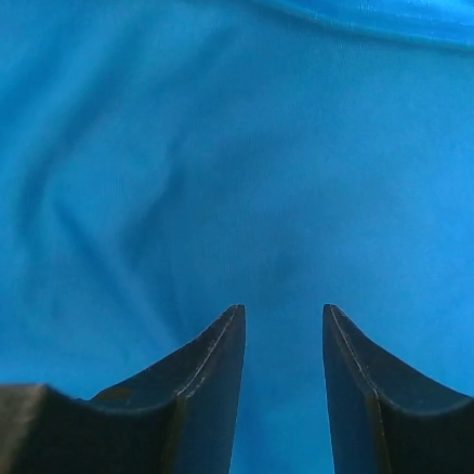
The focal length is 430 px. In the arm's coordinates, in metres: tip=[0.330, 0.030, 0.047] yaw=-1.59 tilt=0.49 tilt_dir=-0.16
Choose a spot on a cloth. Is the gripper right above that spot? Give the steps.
Cloth: at (408, 161)
Where the gripper would land: (278, 280)
Gap right in the picture ≈ 0.050 m
Gap up in the picture ≈ 0.048 m
Picture right, in the arm's axes = (cos(yaw), sin(yaw)) = (cos(-1.59), sin(-1.59)) = (-0.019, -1.000)
Picture up, in the arm's axes = (-sin(yaw), cos(yaw)) = (1.000, -0.019)
Move = gap right * picture right + gap up * picture up = 0.050 * (-0.019, -1.000) + 0.048 * (1.000, -0.019) = (0.047, -0.051) m
New position = tip + move = (0.330, 0.030) + (0.047, -0.051) = (0.377, -0.021) m
Distance to move = sqrt(0.047^2 + (-0.051)^2) = 0.069 m
Lined up (within 0.02 m)? 0.069 >= 0.02, so no
